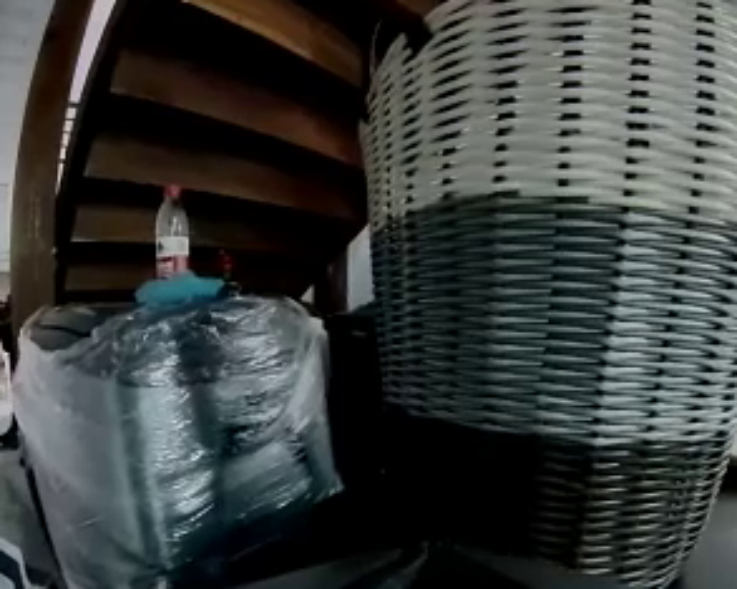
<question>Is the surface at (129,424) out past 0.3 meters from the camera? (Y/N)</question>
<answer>Y</answer>
